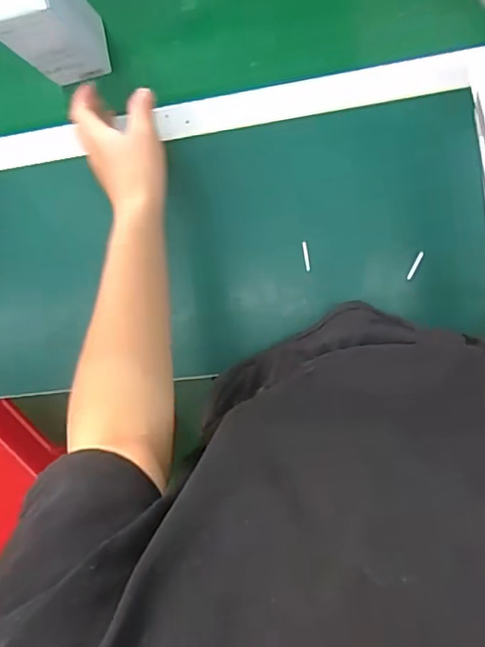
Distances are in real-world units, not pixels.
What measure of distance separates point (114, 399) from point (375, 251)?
0.364 meters

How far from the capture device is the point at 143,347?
18.43 inches

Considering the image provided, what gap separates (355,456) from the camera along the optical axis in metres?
0.324

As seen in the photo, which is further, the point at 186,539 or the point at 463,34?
the point at 463,34

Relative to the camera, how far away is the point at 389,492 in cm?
28.3

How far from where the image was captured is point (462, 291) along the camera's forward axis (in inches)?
25.43

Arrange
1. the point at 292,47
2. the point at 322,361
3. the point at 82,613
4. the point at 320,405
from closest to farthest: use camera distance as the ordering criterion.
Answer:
the point at 82,613, the point at 320,405, the point at 322,361, the point at 292,47

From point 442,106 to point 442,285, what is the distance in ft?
0.646

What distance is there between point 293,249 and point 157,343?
0.245 m

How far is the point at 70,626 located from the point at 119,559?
0.133 feet

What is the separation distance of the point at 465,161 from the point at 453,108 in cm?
5.7

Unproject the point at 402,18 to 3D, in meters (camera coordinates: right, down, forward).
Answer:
(0.176, -0.336, 0.611)

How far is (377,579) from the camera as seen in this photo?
0.750 feet

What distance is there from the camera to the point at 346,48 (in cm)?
65.4

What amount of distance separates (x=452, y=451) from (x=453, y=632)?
0.118 metres

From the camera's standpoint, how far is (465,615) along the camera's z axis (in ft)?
0.685

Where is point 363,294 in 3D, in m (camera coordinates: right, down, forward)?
(0.143, -0.034, 0.664)

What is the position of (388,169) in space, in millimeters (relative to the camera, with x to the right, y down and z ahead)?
(163, -172, 624)

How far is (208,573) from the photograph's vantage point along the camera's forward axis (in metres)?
0.234

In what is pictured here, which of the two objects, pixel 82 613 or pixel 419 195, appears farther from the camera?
pixel 419 195

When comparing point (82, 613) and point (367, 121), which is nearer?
point (82, 613)

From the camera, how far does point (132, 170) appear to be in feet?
1.672

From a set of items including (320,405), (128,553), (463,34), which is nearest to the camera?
(128,553)
